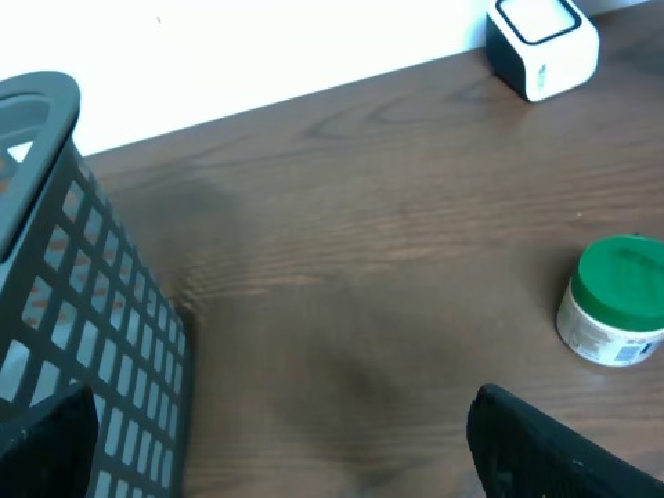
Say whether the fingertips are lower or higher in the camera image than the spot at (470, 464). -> higher
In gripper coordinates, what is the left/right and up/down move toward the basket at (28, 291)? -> left by 11.4 centimeters; down by 3.5 centimeters
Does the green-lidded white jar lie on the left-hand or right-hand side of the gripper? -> right
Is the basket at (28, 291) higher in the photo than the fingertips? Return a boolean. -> true
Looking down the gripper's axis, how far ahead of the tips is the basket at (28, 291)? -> 10.5 centimeters
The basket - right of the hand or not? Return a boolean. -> false
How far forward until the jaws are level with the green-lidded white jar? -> 18.2 centimeters
